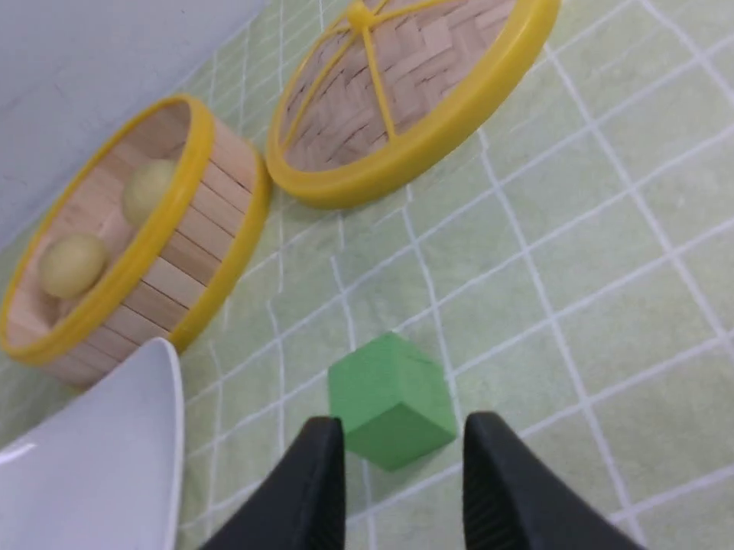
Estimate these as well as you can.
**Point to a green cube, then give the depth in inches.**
(392, 398), 10 inches

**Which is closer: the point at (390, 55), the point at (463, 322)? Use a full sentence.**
Weighing the point at (390, 55) against the point at (463, 322) for camera distance, the nearer is the point at (463, 322).

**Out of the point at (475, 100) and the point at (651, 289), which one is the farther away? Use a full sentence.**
Looking at the point at (475, 100) and the point at (651, 289), the one further back is the point at (475, 100).

